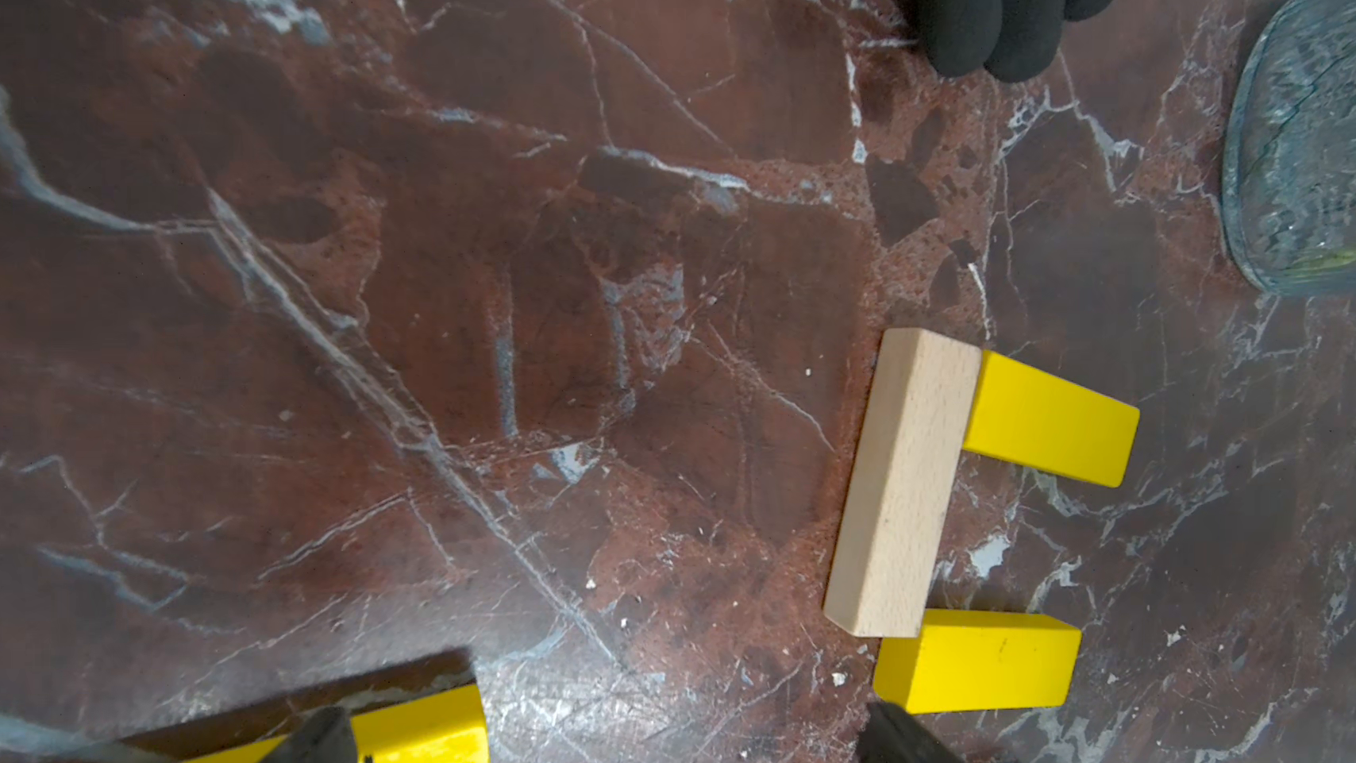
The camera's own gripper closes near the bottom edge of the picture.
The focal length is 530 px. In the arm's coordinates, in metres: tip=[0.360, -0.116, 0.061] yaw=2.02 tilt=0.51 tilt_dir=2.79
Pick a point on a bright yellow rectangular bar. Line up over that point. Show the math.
Bright yellow rectangular bar: pixel (1041, 421)
Where the gripper would land: (536, 613)
Error right in the image ≈ 0.172 m
Error up in the image ≈ 0.043 m
Image right, in the arm's axes = (cos(yaw), sin(yaw)) = (cos(2.02), sin(2.02)) = (-0.434, 0.901)
Image up, in the arm's axes = (-sin(yaw), cos(yaw)) = (-0.901, -0.434)
Move = error right × image right + error up × image up = 0.172 × (-0.434, 0.901) + 0.043 × (-0.901, -0.434) = (-0.113, 0.136) m
Target = tip + move = (0.360, -0.116) + (-0.113, 0.136) = (0.247, 0.020) m
Distance to move = √((-0.113)² + 0.136²) = 0.177 m
Lined up already (within 0.02 m)? 0.177 ≥ 0.02, so no
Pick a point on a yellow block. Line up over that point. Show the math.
Yellow block: pixel (983, 660)
Where the gripper would land: (536, 613)
Error right in the image ≈ 0.156 m
Error up in the image ≈ -0.036 m
Image right, in the arm's axes = (cos(yaw), sin(yaw)) = (cos(2.02), sin(2.02)) = (-0.434, 0.901)
Image up, in the arm's axes = (-sin(yaw), cos(yaw)) = (-0.901, -0.434)
Move = error right × image right + error up × image up = 0.156 × (-0.434, 0.901) + (-0.036) × (-0.901, -0.434) = (-0.035, 0.156) m
Target = tip + move = (0.360, -0.116) + (-0.035, 0.156) = (0.325, 0.040) m
Distance to move = √((-0.035)² + 0.156²) = 0.160 m
Lined up already (within 0.02 m)? 0.160 ≥ 0.02, so no
